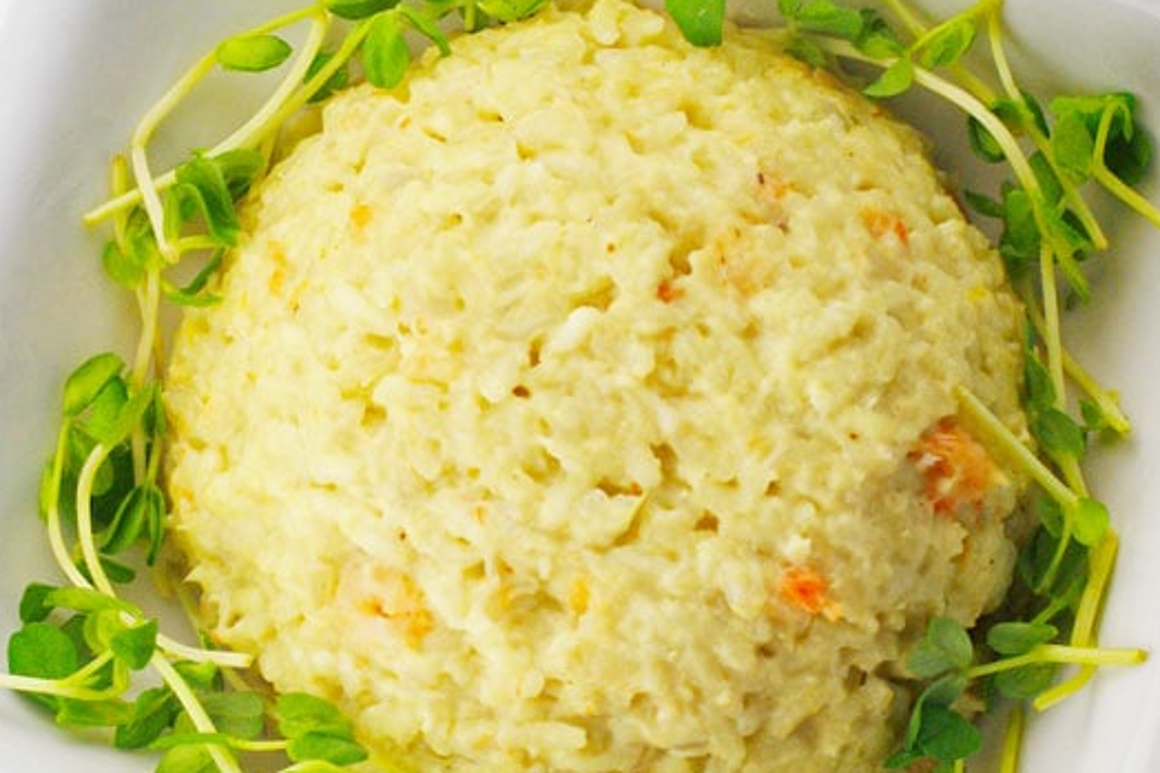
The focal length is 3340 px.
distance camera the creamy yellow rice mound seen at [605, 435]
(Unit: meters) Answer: The creamy yellow rice mound seen at [605, 435] appears at a camera distance of 0.475 meters.
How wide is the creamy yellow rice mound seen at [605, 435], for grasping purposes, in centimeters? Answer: The creamy yellow rice mound seen at [605, 435] is roughly 11.7 centimeters across.
